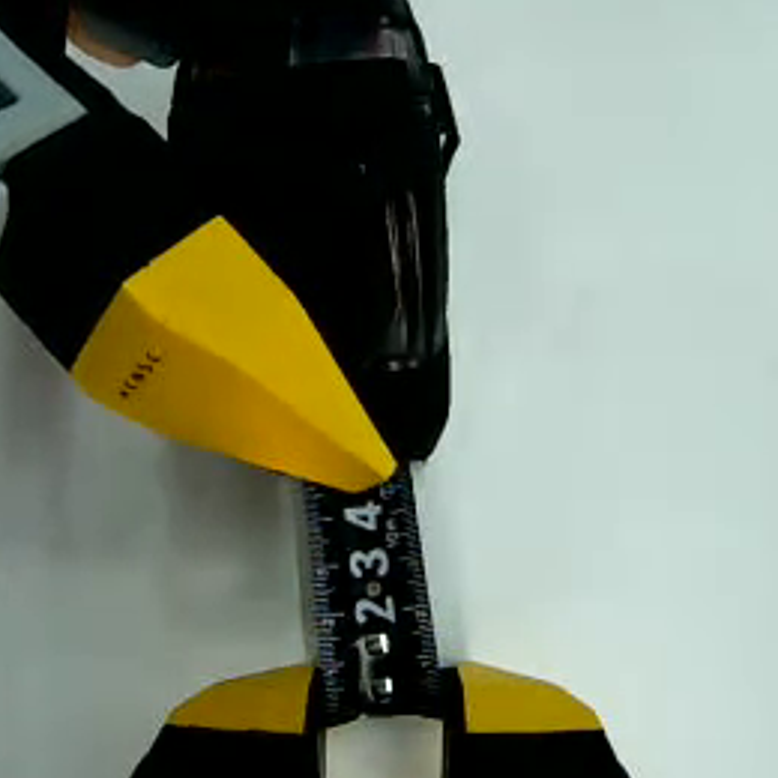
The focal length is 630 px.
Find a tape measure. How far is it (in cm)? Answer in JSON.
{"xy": [375, 653], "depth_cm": 10.6}
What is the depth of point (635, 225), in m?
0.169
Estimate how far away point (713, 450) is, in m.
0.140
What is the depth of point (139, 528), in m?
0.141
